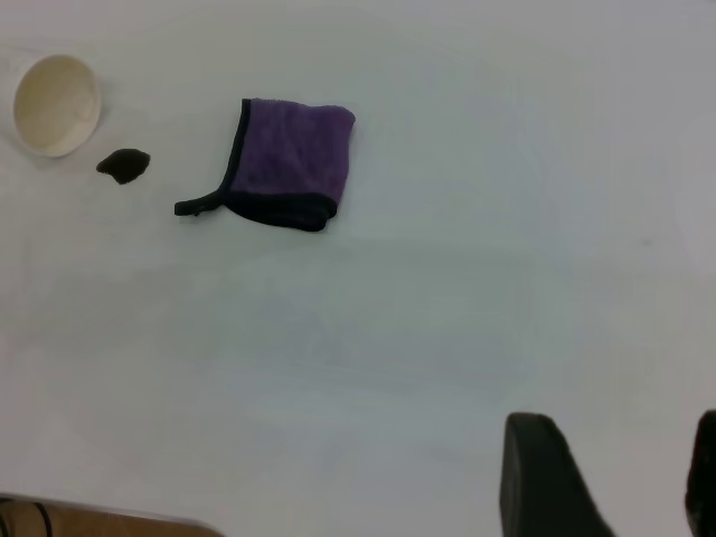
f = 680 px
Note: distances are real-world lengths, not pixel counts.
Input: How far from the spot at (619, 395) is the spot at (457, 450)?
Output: ~12.4 centimetres
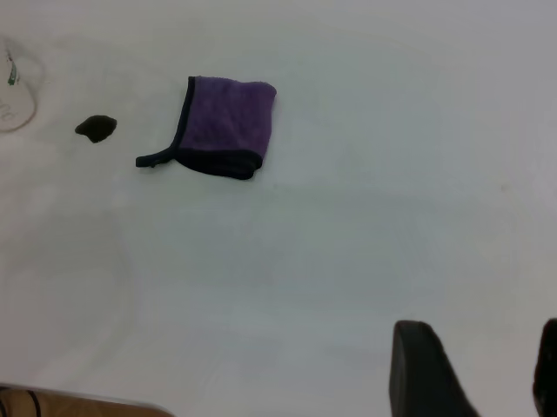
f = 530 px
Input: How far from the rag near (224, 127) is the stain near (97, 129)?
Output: ~14.6 centimetres
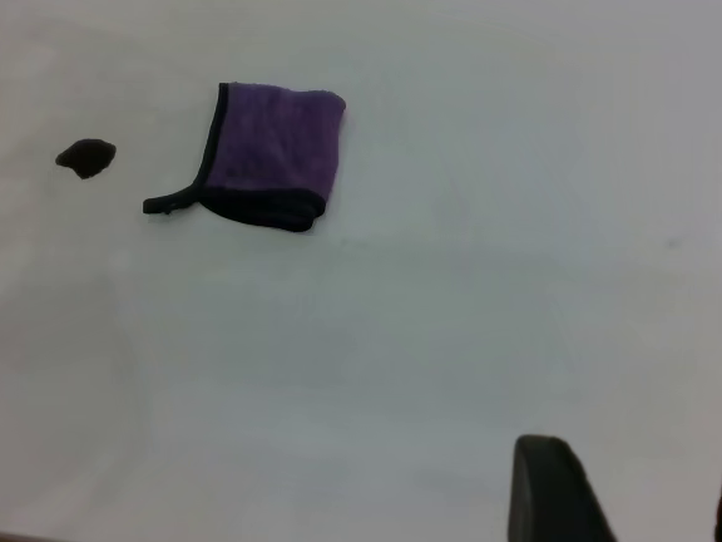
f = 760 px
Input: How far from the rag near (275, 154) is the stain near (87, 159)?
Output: ~14.8 centimetres
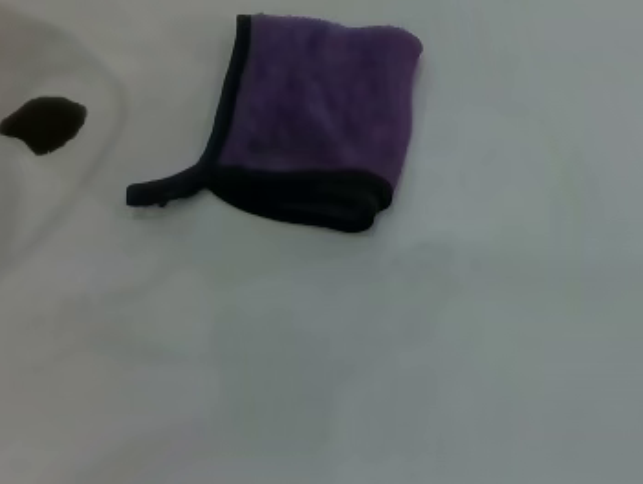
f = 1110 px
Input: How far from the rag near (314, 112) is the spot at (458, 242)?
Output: ~10.7 centimetres
